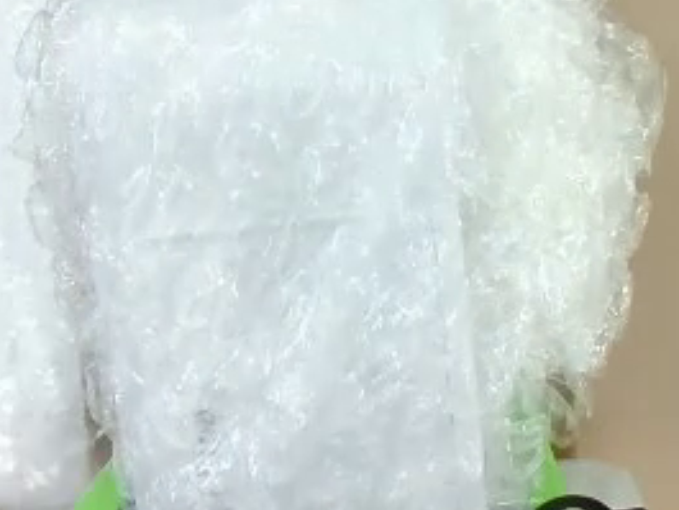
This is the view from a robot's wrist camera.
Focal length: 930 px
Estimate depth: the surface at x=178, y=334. 108 millimetres
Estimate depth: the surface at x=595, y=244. 120 millimetres
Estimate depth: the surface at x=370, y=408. 108 millimetres
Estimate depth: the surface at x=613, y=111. 120 millimetres
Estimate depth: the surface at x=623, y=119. 122 millimetres
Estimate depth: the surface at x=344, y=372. 107 millimetres
